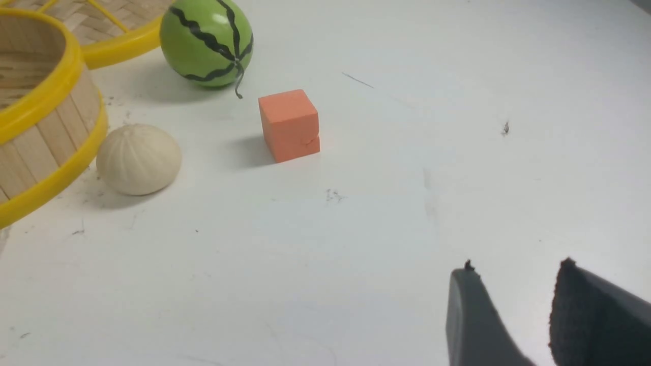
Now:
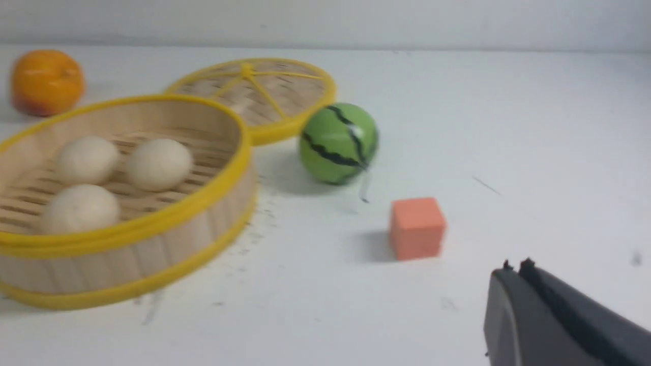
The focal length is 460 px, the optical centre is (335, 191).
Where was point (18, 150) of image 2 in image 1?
out of view
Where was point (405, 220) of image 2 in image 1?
[274, 114]
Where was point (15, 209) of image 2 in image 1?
out of view
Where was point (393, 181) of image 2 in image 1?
[263, 85]
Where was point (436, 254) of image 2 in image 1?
[317, 150]
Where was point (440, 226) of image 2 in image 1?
[313, 115]
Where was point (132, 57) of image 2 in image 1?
out of view
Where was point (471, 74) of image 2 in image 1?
out of view
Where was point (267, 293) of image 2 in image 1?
[133, 213]
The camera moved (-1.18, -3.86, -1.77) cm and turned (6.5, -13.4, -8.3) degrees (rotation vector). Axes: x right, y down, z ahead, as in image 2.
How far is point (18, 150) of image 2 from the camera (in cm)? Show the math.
Match in image 1: out of view, so can't triangulate
Estimated depth ≈ 41.4 cm
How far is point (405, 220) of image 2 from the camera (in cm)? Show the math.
Match in image 1: (274, 114)
Lens distortion: small
Corrected for the turn = (274, 114) rotated by (-6.5, 13.4, 8.3) degrees = (390, 167)
Shift in y = 167 - 220 = -53 px
Pixels from centre = 167 - 191 = -24 px
Depth = (focal length × move down - pixels from centre × move ahead) / shift = (460 × (-3.86) - (-24) × (-1.77)) / (-53) = (-1775.6 - 42.48) / (-53) = -1818.08 / (-53) = 34.3 cm
